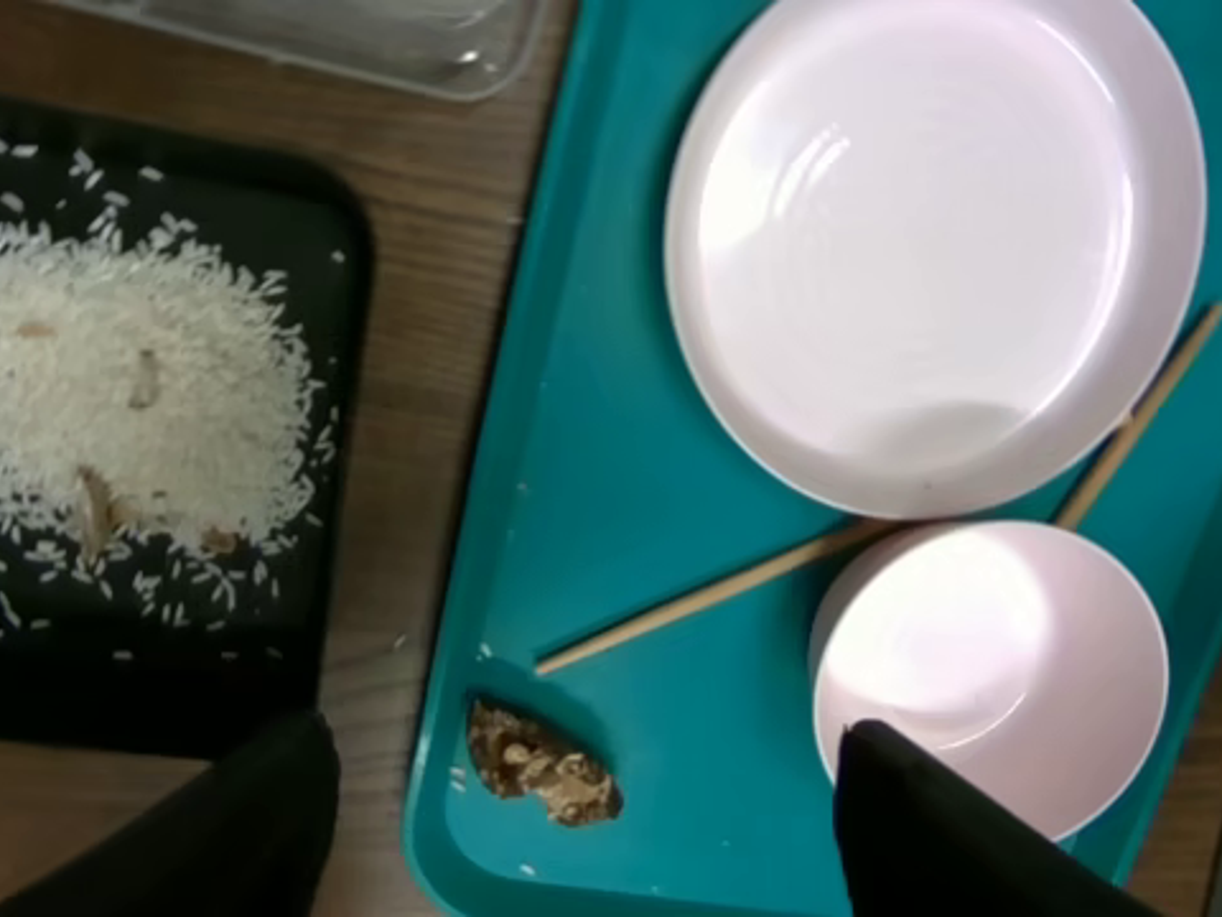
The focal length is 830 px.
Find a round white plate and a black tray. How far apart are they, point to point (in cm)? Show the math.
Round white plate: at (935, 199), depth: about 28.4 cm
Black tray: at (42, 689), depth: about 28.3 cm
Offset across the image: about 35.1 cm
Depth offset = 28.4 - 28.3 = 0.1 cm
Distance = sqrt(offset across the image^2 + depth offset^2) = sqrt(35.1^2 + 0.1^2) = 35.1 cm
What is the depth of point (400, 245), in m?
0.270
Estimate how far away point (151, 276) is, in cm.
25.8
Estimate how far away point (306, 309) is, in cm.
26.8
